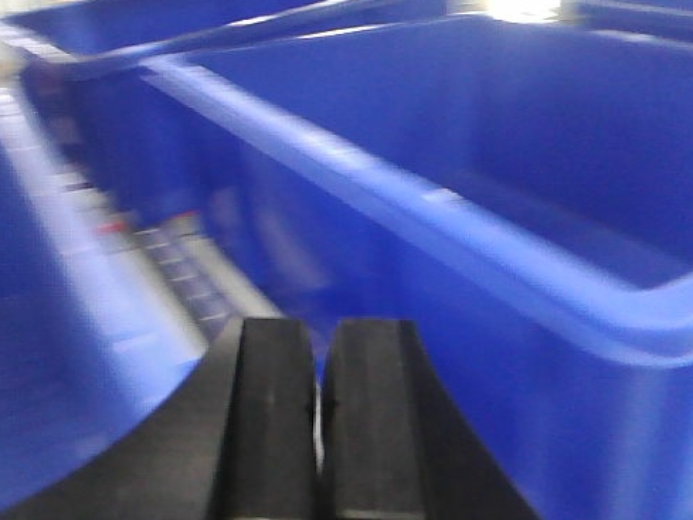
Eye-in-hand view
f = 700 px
How far does the camera sit from the large blue bin at 526,184 in millimeters?
approximately 690mm
Find the distance between the point at 81,311 and the camera. (in millimeters)
approximately 312mm
Depth reading at the point at 72,410 in millimeters?
approximately 431mm
Find the depth of the point at 274,345. (in millimeters)
approximately 110mm
Looking at this photo, is the point at 492,483 farther from the camera than the point at 651,160? Return a boolean.
false
